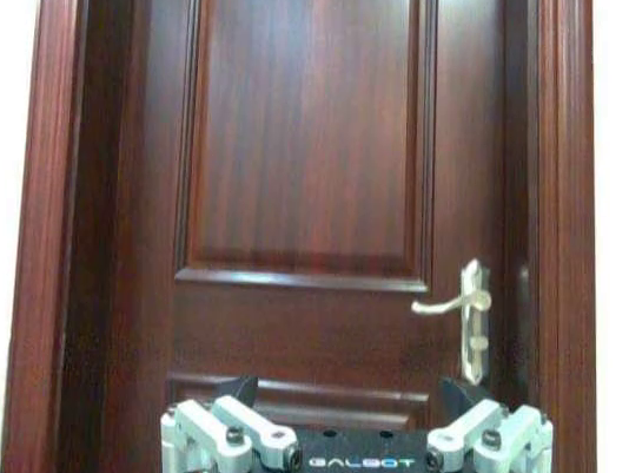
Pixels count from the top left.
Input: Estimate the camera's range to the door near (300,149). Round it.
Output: about 69 centimeters
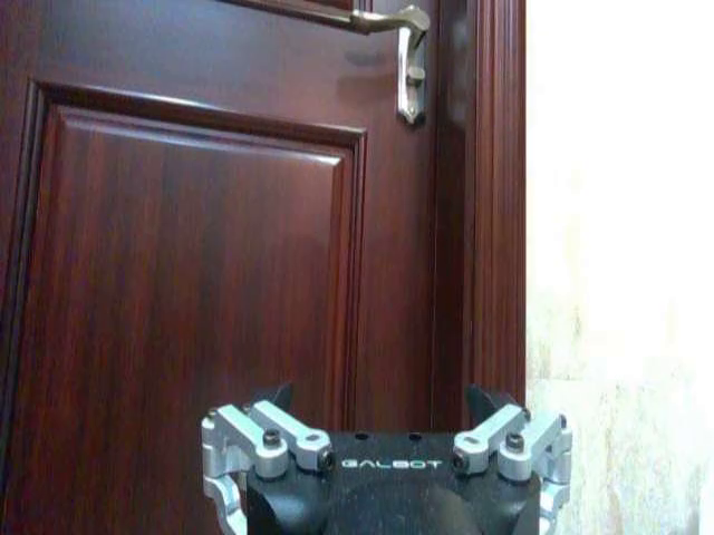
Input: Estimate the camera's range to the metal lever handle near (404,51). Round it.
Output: about 57 centimeters
